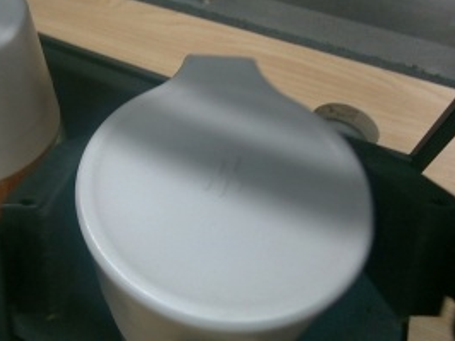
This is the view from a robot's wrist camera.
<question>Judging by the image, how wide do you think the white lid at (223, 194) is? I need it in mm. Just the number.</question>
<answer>61</answer>
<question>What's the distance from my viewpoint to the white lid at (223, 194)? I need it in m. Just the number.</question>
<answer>0.078</answer>
